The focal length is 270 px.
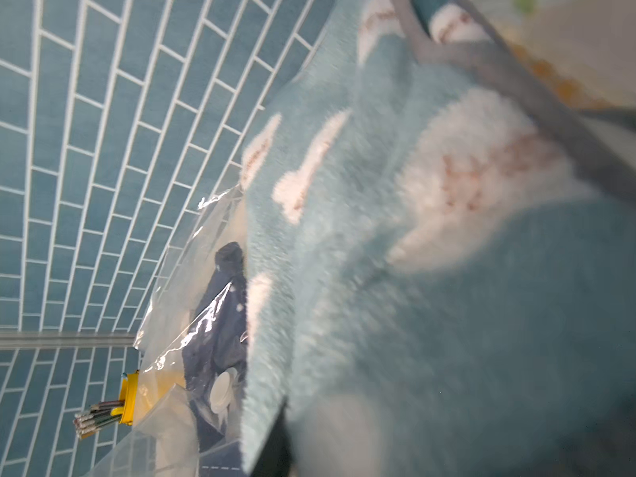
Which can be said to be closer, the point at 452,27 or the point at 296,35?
the point at 452,27

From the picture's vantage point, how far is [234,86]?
0.47 meters

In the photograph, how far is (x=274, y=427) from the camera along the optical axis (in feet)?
0.25

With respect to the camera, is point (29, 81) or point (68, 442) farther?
point (68, 442)

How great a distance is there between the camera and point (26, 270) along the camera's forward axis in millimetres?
598

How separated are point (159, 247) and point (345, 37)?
65.5cm

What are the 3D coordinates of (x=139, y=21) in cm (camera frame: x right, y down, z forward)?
(-24.9, -28.2, 38.1)

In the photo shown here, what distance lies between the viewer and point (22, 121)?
1.365 feet

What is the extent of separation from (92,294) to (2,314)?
19.0 centimetres

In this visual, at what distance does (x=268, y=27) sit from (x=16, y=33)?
1.067 feet

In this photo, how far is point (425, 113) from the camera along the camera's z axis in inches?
3.88

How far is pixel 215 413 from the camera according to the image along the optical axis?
330 mm

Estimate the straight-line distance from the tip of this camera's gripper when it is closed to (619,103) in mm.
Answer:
242

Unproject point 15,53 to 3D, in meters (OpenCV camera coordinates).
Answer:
(-0.404, -0.229, 0.365)

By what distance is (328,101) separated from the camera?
0.635 ft

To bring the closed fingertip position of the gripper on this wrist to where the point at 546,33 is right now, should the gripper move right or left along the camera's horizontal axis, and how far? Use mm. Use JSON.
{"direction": "right", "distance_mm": 178}

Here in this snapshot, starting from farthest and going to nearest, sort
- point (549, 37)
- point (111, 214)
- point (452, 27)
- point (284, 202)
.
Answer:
point (111, 214) > point (549, 37) > point (284, 202) > point (452, 27)

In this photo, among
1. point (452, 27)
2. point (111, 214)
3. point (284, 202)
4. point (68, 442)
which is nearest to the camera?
point (452, 27)

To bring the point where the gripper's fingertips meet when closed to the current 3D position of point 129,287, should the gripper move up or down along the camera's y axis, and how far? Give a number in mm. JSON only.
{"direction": "down", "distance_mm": 76}

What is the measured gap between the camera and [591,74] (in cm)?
18.4

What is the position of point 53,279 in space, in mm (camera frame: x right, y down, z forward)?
(-630, 91, 637)

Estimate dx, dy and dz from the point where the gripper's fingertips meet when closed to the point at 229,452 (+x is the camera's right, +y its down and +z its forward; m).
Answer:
(-0.085, 0.138, 0.158)

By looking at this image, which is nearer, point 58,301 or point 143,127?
point 143,127

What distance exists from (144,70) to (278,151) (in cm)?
35.5

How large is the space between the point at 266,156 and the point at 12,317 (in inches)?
35.25

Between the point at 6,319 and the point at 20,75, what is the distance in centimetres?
62.8

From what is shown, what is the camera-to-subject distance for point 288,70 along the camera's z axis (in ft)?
1.55
